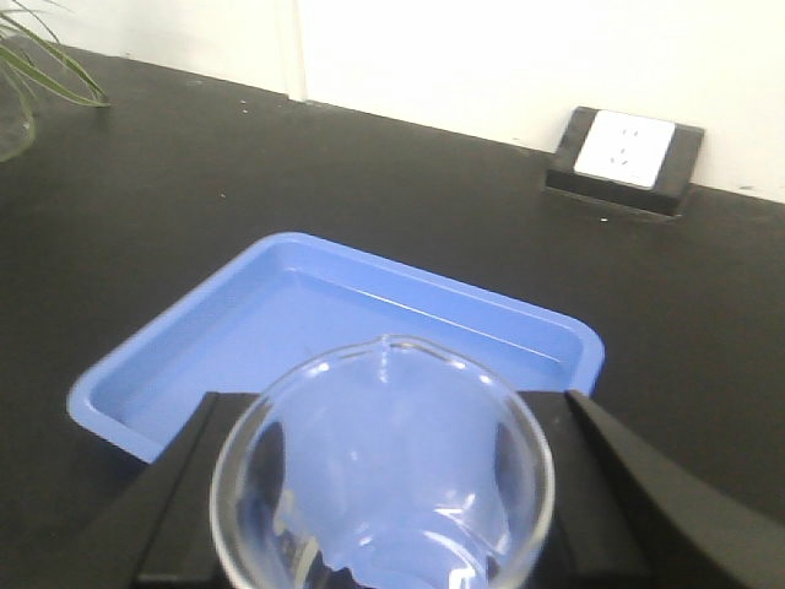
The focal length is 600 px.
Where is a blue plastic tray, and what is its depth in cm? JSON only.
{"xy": [298, 297], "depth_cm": 55.3}
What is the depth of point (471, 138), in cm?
83.3
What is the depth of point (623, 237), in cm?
63.4
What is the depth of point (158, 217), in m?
0.674
